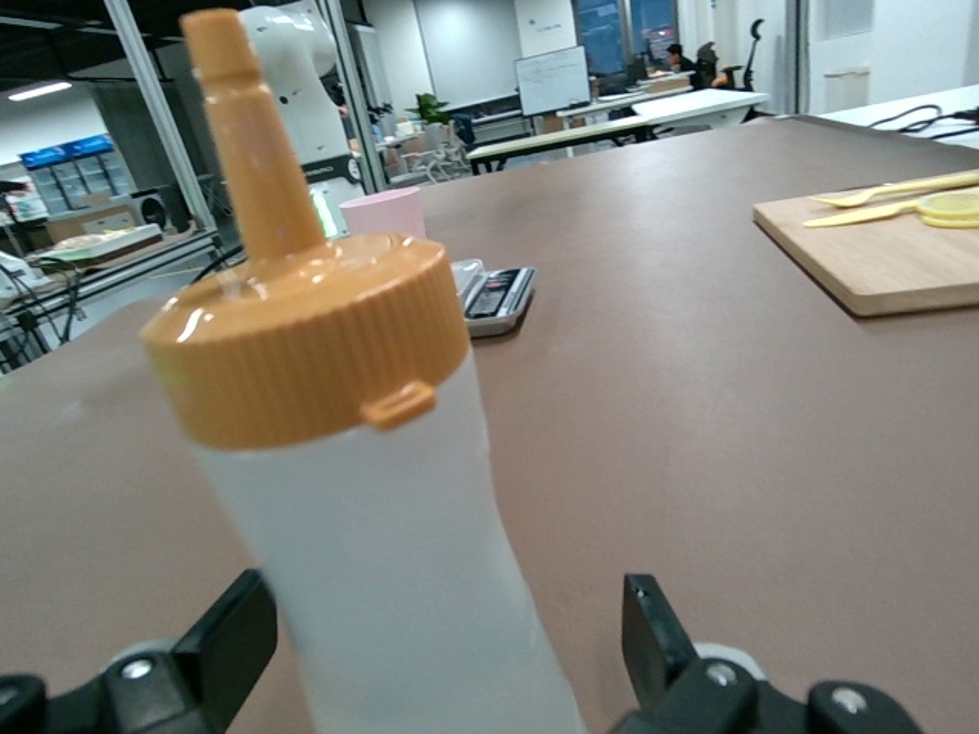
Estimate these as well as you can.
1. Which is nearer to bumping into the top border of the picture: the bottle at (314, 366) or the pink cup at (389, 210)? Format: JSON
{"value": "the pink cup"}
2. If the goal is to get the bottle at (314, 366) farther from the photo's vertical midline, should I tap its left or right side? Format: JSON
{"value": "right"}
